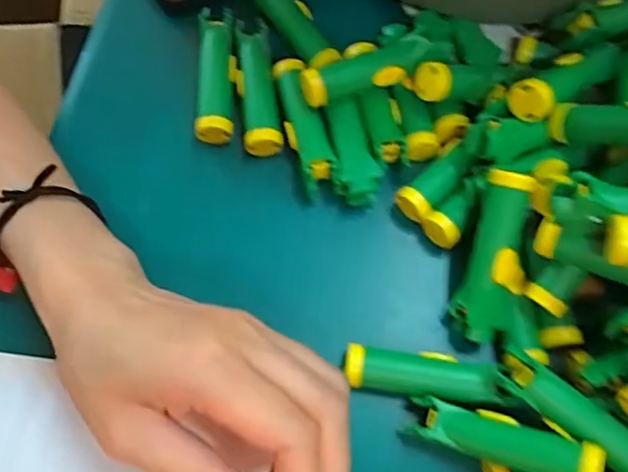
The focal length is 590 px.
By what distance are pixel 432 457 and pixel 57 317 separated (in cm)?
18.1

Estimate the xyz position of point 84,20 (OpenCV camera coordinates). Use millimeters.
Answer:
(-253, -237, 654)

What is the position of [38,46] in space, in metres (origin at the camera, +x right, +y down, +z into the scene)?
(-0.301, -0.206, 0.647)

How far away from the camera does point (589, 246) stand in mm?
254

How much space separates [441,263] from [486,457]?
106 millimetres

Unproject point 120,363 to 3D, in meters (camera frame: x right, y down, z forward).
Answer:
(-0.071, 0.047, 0.216)

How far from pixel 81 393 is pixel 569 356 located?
0.720 feet

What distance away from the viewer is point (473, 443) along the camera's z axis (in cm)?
25.9

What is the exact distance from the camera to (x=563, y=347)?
0.955 ft

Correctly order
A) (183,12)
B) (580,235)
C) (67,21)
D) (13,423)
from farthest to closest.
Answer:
1. (67,21)
2. (183,12)
3. (13,423)
4. (580,235)

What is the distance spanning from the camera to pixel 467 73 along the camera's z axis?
1.024 feet

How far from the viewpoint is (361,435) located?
0.29 metres

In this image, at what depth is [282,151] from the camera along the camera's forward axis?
0.33 meters

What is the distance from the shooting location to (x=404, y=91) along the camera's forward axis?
1.086 feet

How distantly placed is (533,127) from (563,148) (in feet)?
0.07

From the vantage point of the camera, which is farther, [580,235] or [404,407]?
[404,407]

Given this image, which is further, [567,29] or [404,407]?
[567,29]

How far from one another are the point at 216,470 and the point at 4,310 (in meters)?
0.15

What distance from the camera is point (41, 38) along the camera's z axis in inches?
25.34

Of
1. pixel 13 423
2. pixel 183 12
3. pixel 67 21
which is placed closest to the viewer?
pixel 13 423

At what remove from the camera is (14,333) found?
29.0cm

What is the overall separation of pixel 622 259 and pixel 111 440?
207mm

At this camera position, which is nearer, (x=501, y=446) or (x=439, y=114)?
(x=501, y=446)
